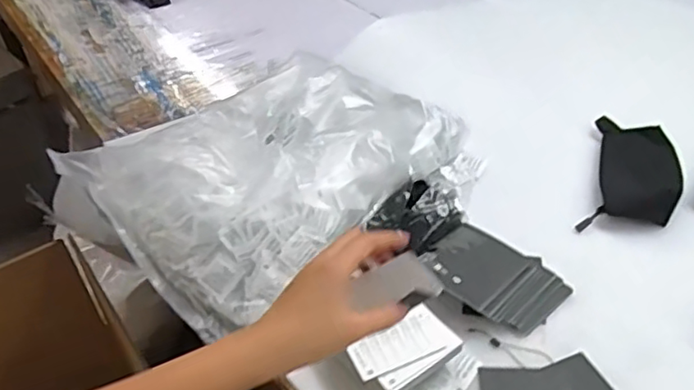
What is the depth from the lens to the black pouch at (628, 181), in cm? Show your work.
Opposite edges: (660, 125), (577, 232)
True size across the view ~ 17.9 cm
Apparent size = sqrt((660 - 577)**2 + (232 - 125)**2) = 135 px
Focal length ~ 610 px
Distance = focal length * true size / apparent size = 610 * 17.9 / 135 = 80.9 cm
